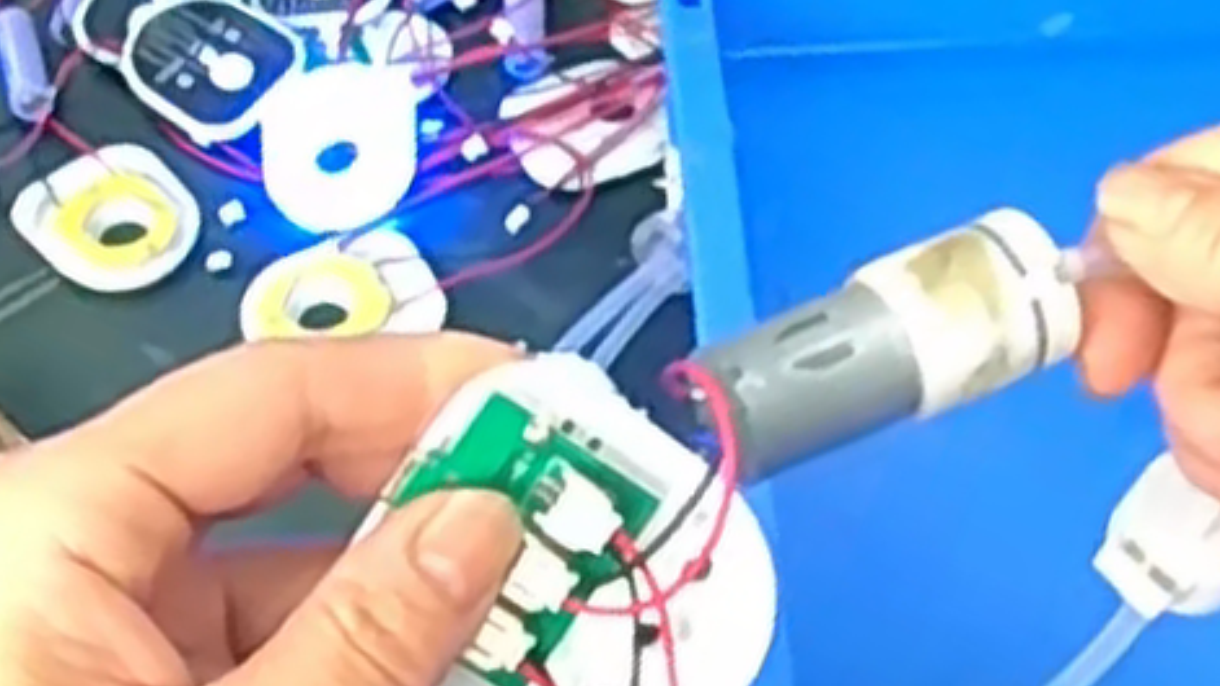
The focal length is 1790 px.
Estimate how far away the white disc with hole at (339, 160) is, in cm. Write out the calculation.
Opposite edges: (338, 62), (336, 235)
Physical span: about 5.5 cm
Span in the image = sqrt((338 - 336)^2 + (235 - 62)^2) = 173 px
Depth = focal length * physical span / span in the image = 1790 * 5.5 / 173 = 56.9 cm
